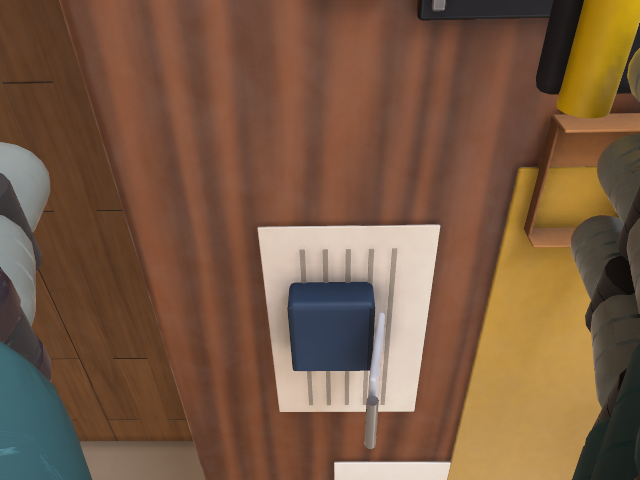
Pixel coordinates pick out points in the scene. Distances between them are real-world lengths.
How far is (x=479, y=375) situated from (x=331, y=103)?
1.445 feet

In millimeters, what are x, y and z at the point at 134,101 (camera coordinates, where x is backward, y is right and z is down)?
(-496, -174, -130)

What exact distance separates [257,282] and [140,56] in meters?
0.28

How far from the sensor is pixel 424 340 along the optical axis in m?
0.69

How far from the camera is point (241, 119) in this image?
1.658ft

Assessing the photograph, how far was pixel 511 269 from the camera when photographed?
1.989 ft

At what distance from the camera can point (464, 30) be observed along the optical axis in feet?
1.49

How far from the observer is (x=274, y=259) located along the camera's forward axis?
0.60m

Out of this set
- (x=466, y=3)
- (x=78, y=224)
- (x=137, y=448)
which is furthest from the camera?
(x=137, y=448)

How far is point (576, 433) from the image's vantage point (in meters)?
0.80

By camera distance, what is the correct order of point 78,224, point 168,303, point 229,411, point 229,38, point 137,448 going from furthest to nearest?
point 137,448 → point 78,224 → point 229,411 → point 168,303 → point 229,38

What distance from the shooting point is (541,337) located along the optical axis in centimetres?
67.5

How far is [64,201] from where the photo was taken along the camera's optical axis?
1.46m

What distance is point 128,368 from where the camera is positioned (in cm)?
189.8

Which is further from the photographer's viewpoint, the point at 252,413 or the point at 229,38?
the point at 252,413

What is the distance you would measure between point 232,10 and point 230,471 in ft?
2.45

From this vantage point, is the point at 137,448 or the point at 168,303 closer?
the point at 168,303

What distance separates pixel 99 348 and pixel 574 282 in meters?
1.65

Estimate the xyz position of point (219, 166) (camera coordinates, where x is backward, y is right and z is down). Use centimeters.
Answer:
(-53.7, -10.2, -7.5)

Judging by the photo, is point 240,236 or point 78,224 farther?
point 78,224

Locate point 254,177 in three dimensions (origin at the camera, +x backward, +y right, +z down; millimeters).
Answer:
(-544, -68, -65)

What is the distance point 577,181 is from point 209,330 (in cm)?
46.7

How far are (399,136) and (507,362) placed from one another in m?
0.37
